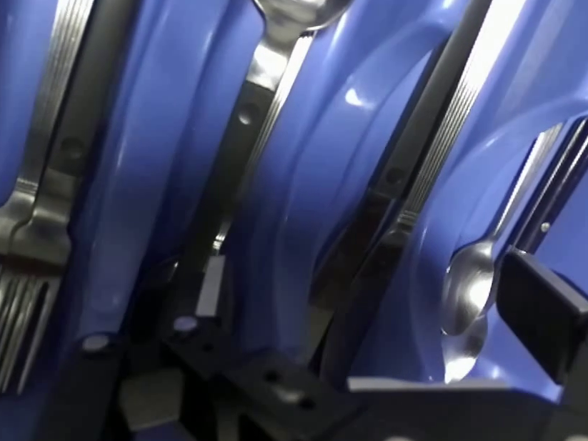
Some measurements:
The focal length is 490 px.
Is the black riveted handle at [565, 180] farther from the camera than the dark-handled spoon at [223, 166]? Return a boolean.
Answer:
True
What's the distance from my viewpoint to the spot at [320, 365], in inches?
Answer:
9.2 in.
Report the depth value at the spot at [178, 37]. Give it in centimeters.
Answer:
15.7 cm.
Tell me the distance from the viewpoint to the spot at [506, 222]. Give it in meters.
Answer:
0.233 m.
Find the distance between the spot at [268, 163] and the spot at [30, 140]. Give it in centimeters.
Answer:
8.3 cm.
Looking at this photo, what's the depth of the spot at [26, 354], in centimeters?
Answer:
17.6 cm.
